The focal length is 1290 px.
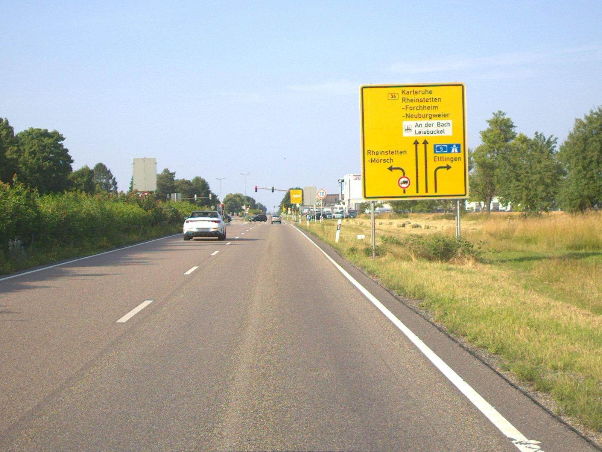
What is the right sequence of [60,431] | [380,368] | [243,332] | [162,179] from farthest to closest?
[162,179]
[243,332]
[380,368]
[60,431]

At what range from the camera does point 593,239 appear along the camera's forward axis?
44.0m

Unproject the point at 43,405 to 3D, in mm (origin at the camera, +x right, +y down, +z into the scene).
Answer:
(-1967, 1356, 9818)

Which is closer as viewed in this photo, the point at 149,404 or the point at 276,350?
the point at 149,404

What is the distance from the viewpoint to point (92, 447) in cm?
820

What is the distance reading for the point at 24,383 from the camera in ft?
36.0

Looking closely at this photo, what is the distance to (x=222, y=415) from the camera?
929 cm

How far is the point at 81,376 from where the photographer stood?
11.4m

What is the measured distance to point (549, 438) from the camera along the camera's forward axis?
8462 millimetres

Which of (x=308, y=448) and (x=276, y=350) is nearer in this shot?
(x=308, y=448)

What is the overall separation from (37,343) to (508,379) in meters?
5.44

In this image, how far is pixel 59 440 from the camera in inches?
331

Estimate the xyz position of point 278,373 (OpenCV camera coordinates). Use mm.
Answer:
(-203, 1337, 11751)

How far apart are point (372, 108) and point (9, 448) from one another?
29.2 m

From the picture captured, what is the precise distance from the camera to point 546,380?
1160cm

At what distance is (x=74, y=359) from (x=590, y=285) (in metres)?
15.1

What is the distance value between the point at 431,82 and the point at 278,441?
29036 mm

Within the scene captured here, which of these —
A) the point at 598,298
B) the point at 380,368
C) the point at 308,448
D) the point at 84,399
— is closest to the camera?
the point at 308,448

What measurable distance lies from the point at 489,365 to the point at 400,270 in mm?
17044

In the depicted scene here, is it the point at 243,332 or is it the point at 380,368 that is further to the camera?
the point at 243,332

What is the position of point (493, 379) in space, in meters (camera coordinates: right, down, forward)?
(1.71, 1.35, 11.46)

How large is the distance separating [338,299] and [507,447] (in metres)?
12.5

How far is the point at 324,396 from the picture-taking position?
10.3 m
